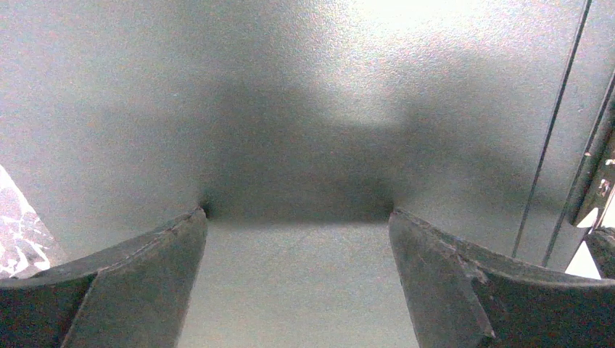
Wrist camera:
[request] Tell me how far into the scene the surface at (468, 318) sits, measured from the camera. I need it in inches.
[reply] 3.1 in
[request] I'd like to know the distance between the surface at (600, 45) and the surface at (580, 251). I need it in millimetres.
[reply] 113 mm
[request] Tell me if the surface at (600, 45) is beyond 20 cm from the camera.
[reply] no
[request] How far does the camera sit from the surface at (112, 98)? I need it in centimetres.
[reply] 12.0 cm
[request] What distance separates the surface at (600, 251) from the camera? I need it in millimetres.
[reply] 144 mm
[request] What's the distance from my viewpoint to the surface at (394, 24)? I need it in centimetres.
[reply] 11.0 cm
